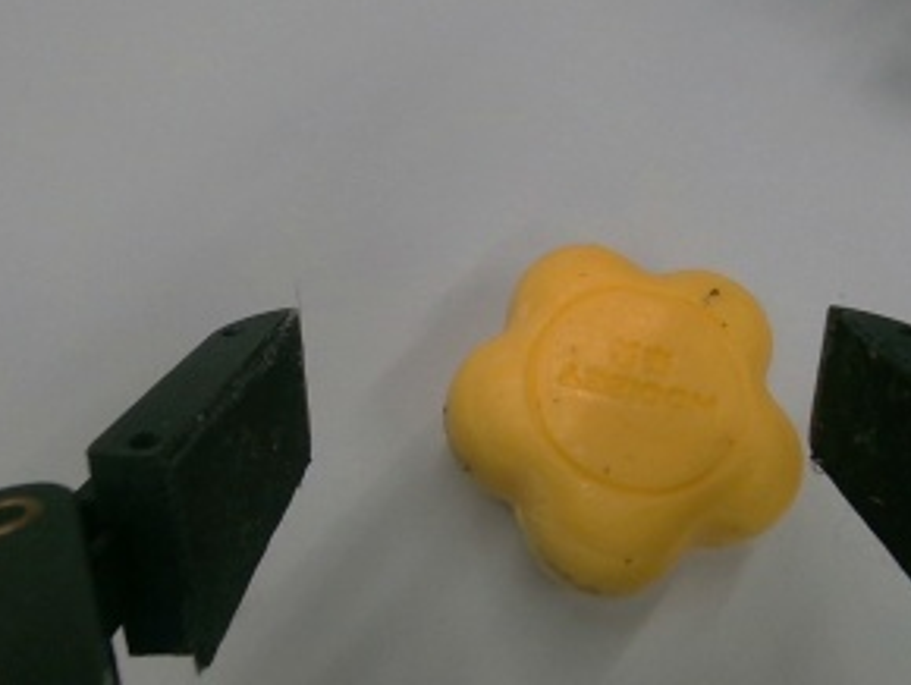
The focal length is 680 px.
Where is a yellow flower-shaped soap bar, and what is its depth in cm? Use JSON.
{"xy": [617, 425], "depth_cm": 11.5}
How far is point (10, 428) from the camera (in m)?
0.146
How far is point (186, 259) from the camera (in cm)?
16.5
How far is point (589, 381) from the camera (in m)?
0.118
